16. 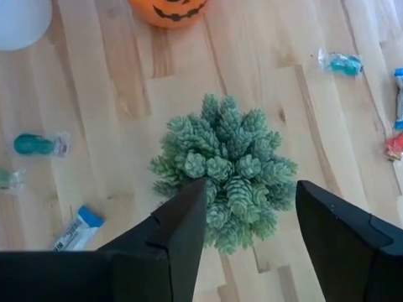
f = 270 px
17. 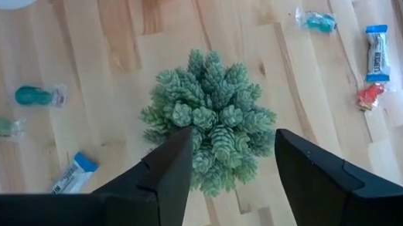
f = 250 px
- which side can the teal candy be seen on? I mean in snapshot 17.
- Left.
